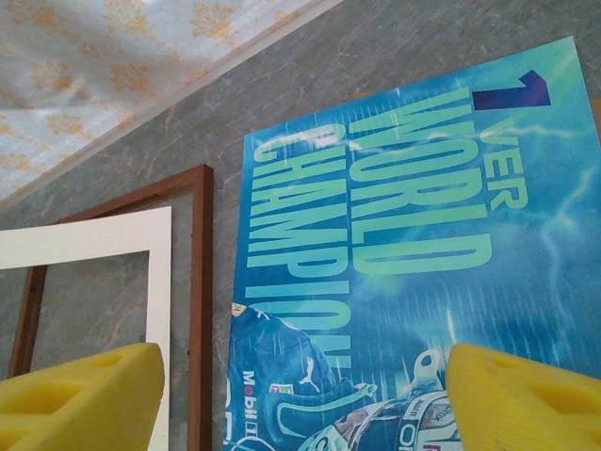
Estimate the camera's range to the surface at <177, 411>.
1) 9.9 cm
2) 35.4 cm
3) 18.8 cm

2

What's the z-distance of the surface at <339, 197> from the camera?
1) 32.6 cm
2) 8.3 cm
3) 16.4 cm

1

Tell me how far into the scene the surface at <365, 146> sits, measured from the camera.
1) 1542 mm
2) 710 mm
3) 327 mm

3

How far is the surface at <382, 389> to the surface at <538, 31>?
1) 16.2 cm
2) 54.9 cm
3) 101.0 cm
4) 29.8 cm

4

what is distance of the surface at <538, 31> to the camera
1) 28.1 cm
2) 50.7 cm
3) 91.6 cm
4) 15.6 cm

1

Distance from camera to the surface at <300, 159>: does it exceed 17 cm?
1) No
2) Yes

2

